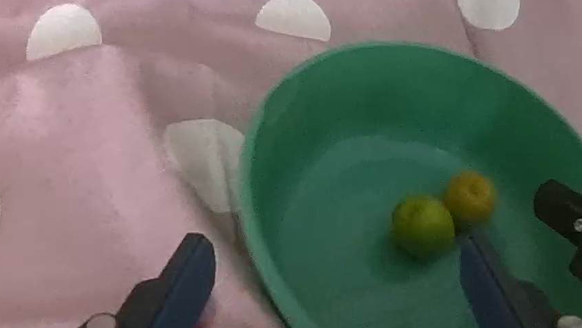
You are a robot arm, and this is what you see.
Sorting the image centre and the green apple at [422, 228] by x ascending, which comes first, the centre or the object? the centre
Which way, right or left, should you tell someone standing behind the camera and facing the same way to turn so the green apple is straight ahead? right
